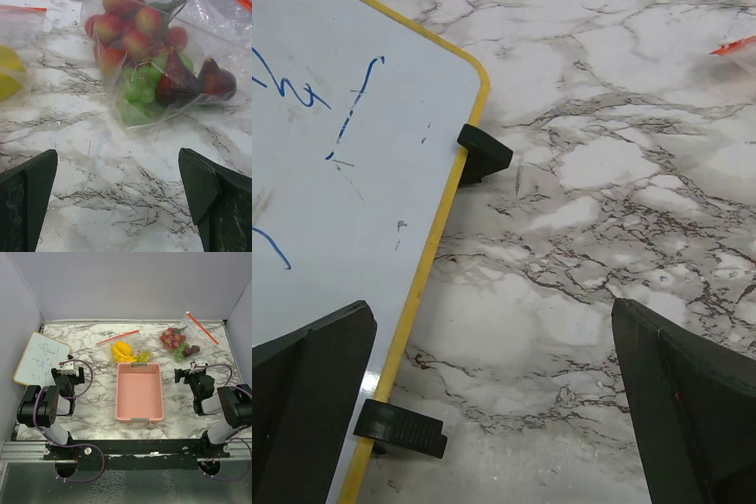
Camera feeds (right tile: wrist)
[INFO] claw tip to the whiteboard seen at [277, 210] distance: 102 millimetres.
